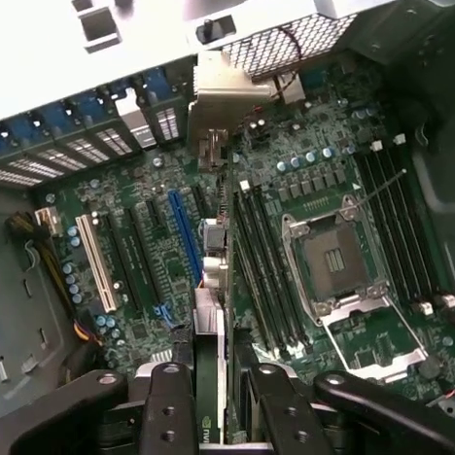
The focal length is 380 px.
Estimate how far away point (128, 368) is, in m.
0.337
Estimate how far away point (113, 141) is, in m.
0.276
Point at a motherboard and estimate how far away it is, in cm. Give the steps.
Location: (332, 233)
Edges: (96, 323), (428, 216)
Apparent size = sqrt((428 - 96)**2 + (323 - 216)**2) = 349 px
Real size ~ 30.5 cm
Distance from the camera = focal length * real size / apparent size = 380 * 30.5 / 349 = 33.2 cm
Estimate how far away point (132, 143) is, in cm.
30.1
